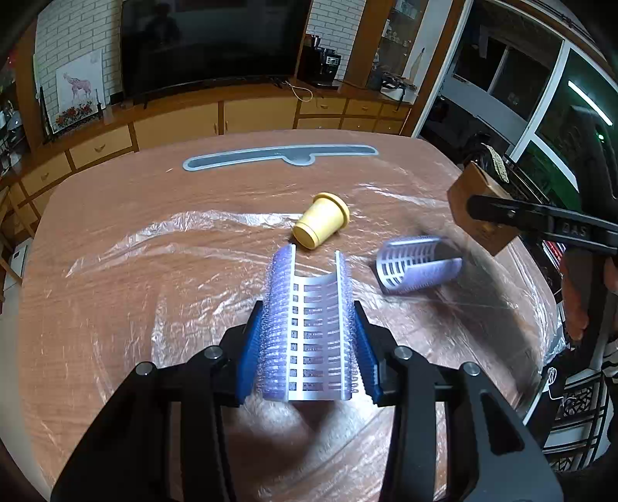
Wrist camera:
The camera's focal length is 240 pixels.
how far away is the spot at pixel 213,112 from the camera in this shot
About 121.3 centimetres.
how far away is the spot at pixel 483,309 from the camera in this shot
About 19.0 centimetres.
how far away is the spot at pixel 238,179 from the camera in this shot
About 22.9 centimetres.
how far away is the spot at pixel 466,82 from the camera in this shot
About 225.1 centimetres.
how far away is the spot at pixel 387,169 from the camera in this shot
About 30.3 centimetres.
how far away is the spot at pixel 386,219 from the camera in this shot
About 23.6 centimetres.
